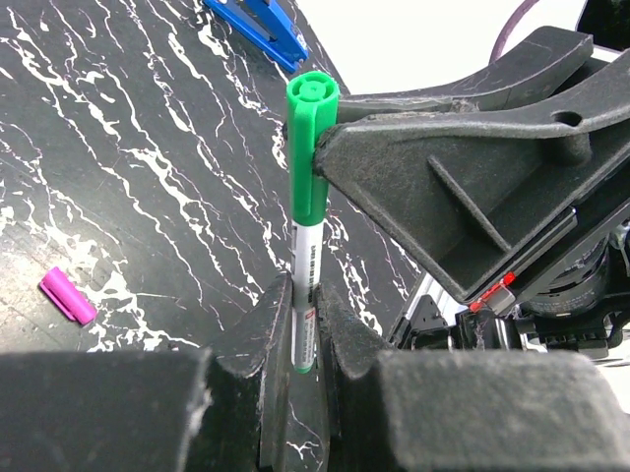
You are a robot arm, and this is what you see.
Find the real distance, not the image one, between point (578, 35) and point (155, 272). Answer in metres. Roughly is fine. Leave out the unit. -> 0.29
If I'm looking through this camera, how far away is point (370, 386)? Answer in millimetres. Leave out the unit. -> 42
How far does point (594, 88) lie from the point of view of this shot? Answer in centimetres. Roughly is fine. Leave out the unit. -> 12
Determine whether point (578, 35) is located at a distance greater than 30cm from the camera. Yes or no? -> No
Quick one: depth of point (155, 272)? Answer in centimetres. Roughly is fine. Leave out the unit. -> 30
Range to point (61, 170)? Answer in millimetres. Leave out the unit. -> 279
